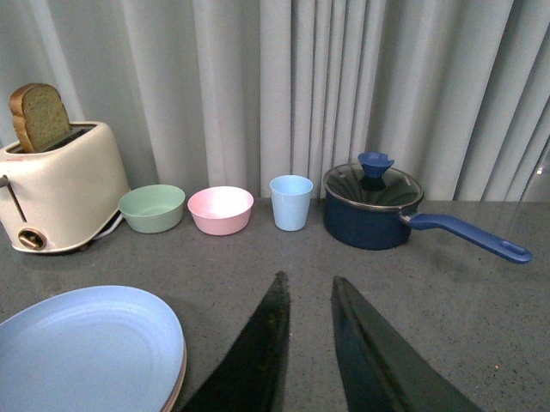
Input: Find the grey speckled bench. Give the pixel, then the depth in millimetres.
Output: 481,326, 435 mm
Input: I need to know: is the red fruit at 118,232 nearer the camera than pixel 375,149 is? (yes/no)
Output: can't see any red fruit
